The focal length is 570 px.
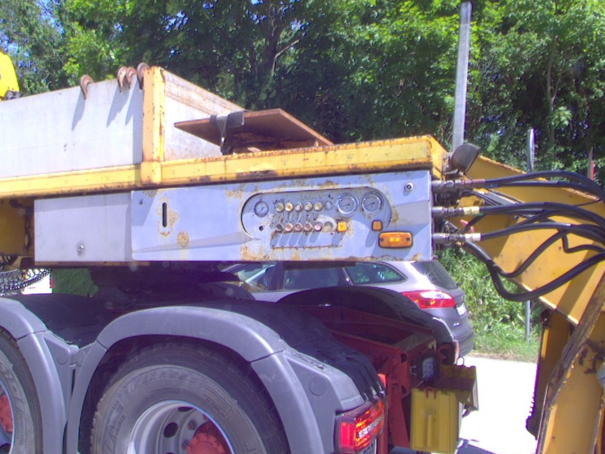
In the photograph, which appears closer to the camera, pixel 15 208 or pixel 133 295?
pixel 15 208

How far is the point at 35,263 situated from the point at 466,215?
2530 millimetres

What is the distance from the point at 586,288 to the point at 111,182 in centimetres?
193

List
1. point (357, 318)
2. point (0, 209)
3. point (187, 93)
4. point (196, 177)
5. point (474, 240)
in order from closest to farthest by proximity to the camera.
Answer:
point (474, 240) < point (196, 177) < point (187, 93) < point (0, 209) < point (357, 318)

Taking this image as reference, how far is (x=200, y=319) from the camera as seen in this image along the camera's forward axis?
3.89m

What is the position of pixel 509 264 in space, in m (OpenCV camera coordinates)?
(0.80, 0.14, 2.40)

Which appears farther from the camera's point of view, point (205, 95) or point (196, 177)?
point (205, 95)

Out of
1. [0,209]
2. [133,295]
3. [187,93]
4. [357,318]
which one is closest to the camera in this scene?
[187,93]

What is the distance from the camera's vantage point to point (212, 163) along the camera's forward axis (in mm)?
2258

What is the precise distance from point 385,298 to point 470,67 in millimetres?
1972

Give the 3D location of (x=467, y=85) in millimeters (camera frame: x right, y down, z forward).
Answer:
(648, -548, 2440)

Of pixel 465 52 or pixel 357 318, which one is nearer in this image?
pixel 465 52

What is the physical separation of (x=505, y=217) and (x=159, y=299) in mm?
2384

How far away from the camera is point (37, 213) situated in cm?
290

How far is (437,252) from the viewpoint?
225 cm

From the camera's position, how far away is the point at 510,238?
82.1 inches

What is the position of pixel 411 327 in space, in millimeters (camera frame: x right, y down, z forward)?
(687, 621, 3828)

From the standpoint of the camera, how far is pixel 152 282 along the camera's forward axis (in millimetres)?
3211

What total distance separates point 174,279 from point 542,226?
1831 millimetres

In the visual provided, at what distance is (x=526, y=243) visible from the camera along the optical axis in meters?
2.31

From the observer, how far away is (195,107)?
262 centimetres

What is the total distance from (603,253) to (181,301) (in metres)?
2.41

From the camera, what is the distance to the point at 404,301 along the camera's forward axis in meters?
4.31
